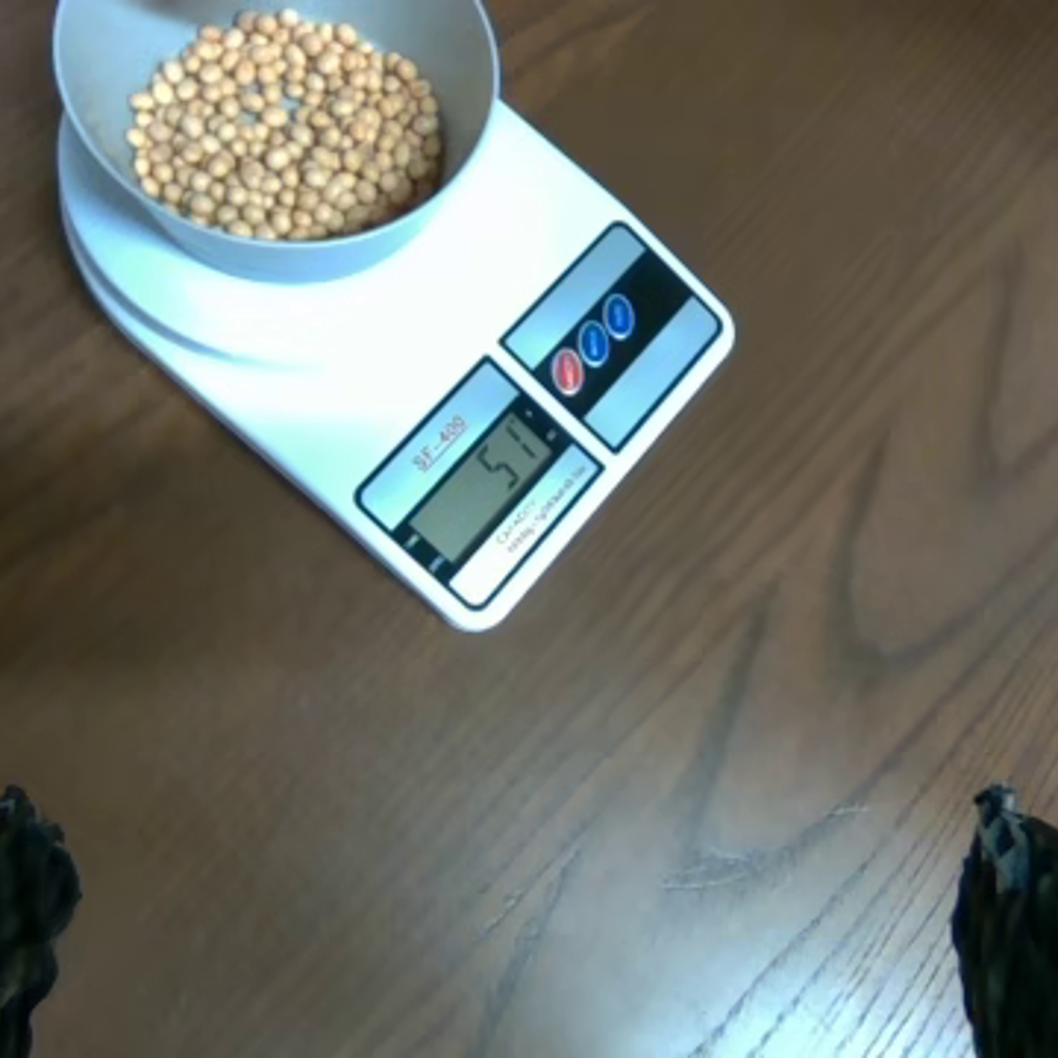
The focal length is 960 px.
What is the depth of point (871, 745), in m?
0.334
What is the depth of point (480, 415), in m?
0.314
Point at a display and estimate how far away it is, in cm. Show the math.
Pixel: (489, 489)
Endpoints: (432, 542), (531, 433)
Size in the image = √((531 − 432)² + (542 − 433)²) = 147 px
Actual size ≈ 5.0 cm
Distance from the camera = focal length × actual size ÷ size in the image = 960 × 5.0 ÷ 147 = 32.7 cm
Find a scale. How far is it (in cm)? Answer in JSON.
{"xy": [333, 398], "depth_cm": 30.4}
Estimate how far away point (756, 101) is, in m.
0.390
